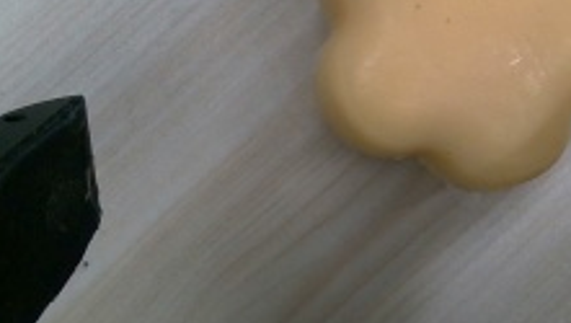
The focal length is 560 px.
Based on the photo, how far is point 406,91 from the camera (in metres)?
0.101

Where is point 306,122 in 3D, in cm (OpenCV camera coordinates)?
(0.5, -1.0, 13.6)

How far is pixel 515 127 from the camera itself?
10.1 cm

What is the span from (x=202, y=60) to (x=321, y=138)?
3.4 centimetres

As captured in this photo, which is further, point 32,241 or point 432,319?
point 432,319

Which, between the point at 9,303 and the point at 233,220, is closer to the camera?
the point at 9,303

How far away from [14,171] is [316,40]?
0.266 feet

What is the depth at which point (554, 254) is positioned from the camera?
0.137 metres

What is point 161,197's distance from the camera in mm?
137

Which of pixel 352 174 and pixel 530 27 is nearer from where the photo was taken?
pixel 530 27

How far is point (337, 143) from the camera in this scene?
0.446 feet

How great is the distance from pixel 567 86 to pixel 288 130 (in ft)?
0.208

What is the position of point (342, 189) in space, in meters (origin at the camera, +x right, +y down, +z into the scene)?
(0.014, 0.007, 0.137)

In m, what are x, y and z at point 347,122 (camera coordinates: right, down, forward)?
(0.012, -0.007, 0.105)

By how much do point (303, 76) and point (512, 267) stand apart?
0.230 ft

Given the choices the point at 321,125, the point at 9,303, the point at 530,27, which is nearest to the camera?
the point at 9,303

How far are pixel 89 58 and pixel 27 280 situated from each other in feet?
0.244

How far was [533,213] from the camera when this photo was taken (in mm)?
136

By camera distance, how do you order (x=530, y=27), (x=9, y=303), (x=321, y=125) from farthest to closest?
1. (x=321, y=125)
2. (x=530, y=27)
3. (x=9, y=303)

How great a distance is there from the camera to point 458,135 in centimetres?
10.3

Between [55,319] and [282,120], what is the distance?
0.071 metres

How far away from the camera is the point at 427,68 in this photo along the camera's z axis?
0.330 ft

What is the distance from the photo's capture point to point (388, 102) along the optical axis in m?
0.101
